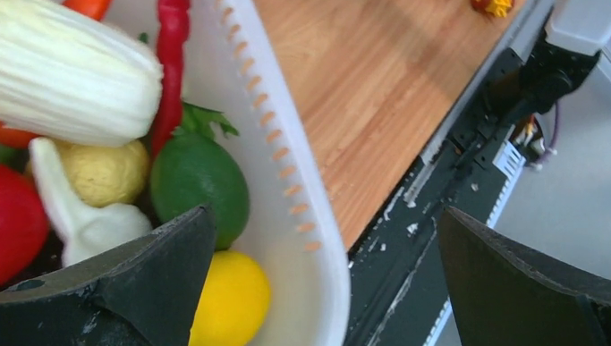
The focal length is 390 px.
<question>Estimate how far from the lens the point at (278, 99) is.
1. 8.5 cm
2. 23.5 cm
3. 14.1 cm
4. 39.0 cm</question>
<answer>2</answer>
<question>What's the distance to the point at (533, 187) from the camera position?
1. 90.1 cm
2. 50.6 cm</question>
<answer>2</answer>
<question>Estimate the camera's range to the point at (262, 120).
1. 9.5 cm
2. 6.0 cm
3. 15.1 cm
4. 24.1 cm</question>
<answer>4</answer>
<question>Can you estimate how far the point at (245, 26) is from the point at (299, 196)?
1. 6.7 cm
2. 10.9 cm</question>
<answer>2</answer>
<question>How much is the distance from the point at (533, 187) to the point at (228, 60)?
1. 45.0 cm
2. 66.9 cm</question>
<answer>1</answer>
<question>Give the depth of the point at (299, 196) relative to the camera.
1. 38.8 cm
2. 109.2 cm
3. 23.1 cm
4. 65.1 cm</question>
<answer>3</answer>
